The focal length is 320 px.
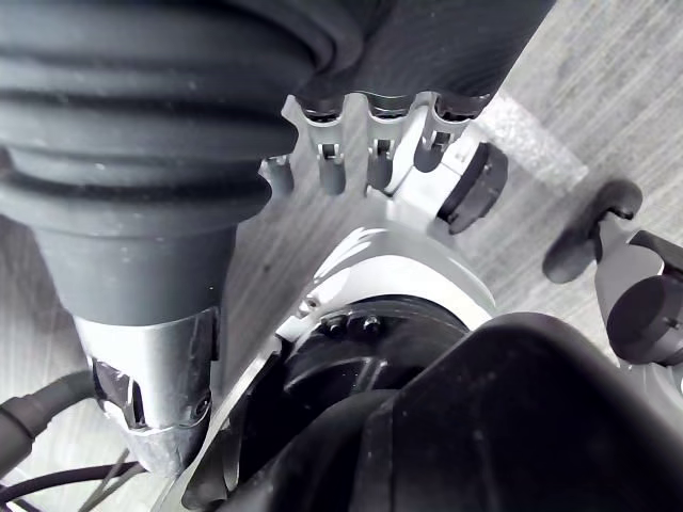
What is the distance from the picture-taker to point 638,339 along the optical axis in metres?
0.31

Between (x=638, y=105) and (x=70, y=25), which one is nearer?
(x=70, y=25)

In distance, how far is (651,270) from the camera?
0.34 metres

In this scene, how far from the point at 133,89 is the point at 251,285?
780mm

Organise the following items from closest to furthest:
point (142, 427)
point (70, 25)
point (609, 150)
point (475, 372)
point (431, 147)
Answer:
point (70, 25) < point (475, 372) < point (142, 427) < point (431, 147) < point (609, 150)

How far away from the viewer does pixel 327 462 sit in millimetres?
72

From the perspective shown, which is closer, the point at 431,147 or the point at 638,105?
the point at 431,147

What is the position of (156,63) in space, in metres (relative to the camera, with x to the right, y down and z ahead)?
(-0.022, -0.025, 0.040)

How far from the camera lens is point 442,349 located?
0.12 meters

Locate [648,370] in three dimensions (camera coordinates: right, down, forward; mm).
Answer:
(304, 99, 307)

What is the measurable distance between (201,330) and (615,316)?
437mm

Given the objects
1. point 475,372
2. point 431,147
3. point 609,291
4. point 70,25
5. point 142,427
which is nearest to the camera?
point 70,25

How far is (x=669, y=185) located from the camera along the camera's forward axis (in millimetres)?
503

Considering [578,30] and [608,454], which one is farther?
[578,30]

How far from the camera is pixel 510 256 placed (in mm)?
612

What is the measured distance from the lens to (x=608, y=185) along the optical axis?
0.53 meters

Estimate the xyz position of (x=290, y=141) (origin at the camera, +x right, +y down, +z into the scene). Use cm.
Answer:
(-0.9, -2.6, 6.5)

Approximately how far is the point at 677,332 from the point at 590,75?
402mm

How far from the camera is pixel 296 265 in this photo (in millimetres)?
736

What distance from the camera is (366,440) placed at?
6.7cm

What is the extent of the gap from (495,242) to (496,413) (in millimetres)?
625

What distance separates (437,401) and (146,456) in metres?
0.09

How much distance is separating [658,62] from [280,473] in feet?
2.30
